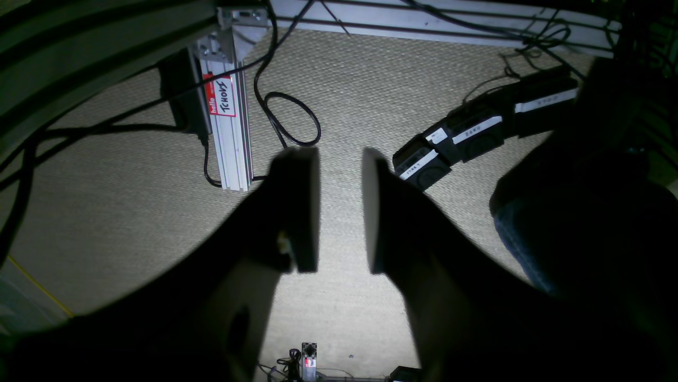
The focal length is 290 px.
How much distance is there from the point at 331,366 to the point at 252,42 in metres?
1.52

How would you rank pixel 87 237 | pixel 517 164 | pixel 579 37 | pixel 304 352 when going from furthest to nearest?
pixel 304 352 → pixel 87 237 → pixel 517 164 → pixel 579 37

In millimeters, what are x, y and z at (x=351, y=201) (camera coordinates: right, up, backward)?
(30, -26, -763)

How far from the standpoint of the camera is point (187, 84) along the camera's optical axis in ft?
1.56

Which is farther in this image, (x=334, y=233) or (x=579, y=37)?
(x=334, y=233)

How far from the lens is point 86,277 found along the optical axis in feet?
3.31

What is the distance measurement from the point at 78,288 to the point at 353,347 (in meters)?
1.12

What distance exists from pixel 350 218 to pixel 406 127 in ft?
0.98

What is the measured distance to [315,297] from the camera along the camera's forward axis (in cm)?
105.6

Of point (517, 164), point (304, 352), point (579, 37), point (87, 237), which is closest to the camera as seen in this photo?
point (579, 37)

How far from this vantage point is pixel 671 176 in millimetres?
602

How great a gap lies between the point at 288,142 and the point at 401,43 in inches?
11.85

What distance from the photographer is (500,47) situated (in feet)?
1.69

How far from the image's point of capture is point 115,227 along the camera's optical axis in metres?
0.86

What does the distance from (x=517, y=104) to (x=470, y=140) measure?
0.10 metres

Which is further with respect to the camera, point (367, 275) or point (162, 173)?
point (367, 275)

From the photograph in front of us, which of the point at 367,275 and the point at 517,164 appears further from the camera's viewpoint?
the point at 367,275

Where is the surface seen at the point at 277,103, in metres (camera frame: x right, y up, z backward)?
(-0.127, 0.178, -0.589)

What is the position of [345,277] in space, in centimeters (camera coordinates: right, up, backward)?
(1.9, -29.1, -98.4)

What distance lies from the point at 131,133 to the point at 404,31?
635 millimetres

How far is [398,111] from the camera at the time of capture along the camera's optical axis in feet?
1.97

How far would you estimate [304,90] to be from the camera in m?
0.57

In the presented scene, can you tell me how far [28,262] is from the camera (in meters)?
0.96
